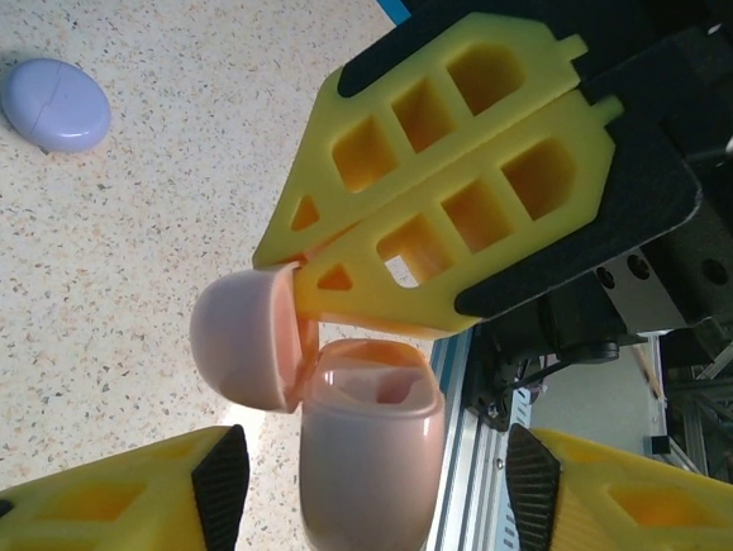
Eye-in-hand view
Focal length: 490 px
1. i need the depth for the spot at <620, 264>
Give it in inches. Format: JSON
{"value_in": 4.7}
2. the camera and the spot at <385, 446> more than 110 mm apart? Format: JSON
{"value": false}
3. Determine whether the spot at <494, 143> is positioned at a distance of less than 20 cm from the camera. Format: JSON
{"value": true}
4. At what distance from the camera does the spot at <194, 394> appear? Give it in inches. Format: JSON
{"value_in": 11.1}
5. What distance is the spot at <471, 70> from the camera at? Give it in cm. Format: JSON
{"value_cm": 8.3}
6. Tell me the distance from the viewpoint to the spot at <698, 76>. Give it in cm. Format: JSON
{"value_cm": 7.0}
